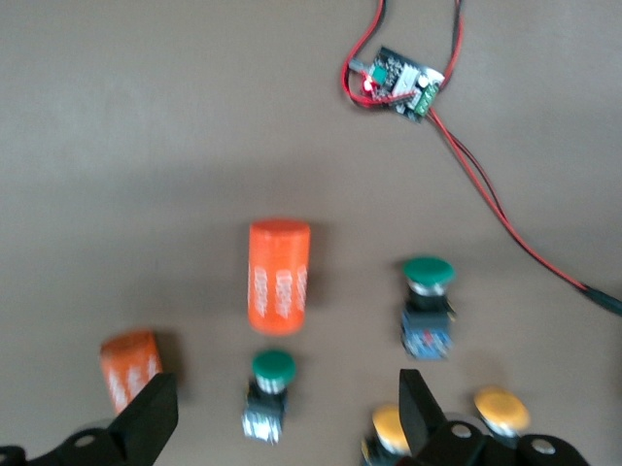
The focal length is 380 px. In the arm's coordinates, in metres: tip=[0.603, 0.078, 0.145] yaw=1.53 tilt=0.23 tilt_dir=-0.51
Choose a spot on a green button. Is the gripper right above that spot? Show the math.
Green button: at (429, 271)
Where the gripper would land: (321, 257)
Offset right in the image ~ 0.084 m
Offset up in the image ~ -0.003 m
Image right, in the arm's axes = (cos(yaw), sin(yaw)) = (cos(1.53), sin(1.53)) = (0.041, 0.999)
Image up, in the arm's axes = (-sin(yaw), cos(yaw)) = (-0.999, 0.041)
Move = offset right * image right + offset up * image up = 0.084 * (0.041, 0.999) + (-0.003) * (-0.999, 0.041) = (0.006, 0.084) m
Goal = tip + move = (0.603, 0.078) + (0.006, 0.084) = (0.609, 0.162) m
Length of the move = sqrt(0.006**2 + 0.084**2) = 0.084 m
Lined up (within 0.02 m)? 0.084 >= 0.02, so no
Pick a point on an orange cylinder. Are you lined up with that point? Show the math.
Orange cylinder: at (279, 240)
Where the gripper would land: (321, 257)
Offset right in the image ~ -0.026 m
Offset up in the image ~ 0.027 m
Image right, in the arm's axes = (cos(yaw), sin(yaw)) = (cos(1.53), sin(1.53)) = (0.041, 0.999)
Image up, in the arm's axes = (-sin(yaw), cos(yaw)) = (-0.999, 0.041)
Move = offset right * image right + offset up * image up = -0.026 * (0.041, 0.999) + 0.027 * (-0.999, 0.041) = (-0.028, -0.025) m
Goal = tip + move = (0.603, 0.078) + (-0.028, -0.025) = (0.575, 0.053) m
Length of the move = sqrt((-0.028)**2 + (-0.025)**2) = 0.038 m
Lined up (within 0.02 m)? 0.038 >= 0.02, so no
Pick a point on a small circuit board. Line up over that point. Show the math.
Small circuit board: at (394, 75)
Where the gripper would land: (321, 257)
Offset right in the image ~ 0.053 m
Offset up in the image ~ 0.139 m
Image right, in the arm's axes = (cos(yaw), sin(yaw)) = (cos(1.53), sin(1.53)) = (0.041, 0.999)
Image up, in the arm's axes = (-sin(yaw), cos(yaw)) = (-0.999, 0.041)
Move = offset right * image right + offset up * image up = 0.053 * (0.041, 0.999) + 0.139 * (-0.999, 0.041) = (-0.137, 0.059) m
Goal = tip + move = (0.603, 0.078) + (-0.137, 0.059) = (0.466, 0.137) m
Length of the move = sqrt((-0.137)**2 + 0.059**2) = 0.149 m
Lined up before moving (within 0.02 m)? 0.149 >= 0.02, so no
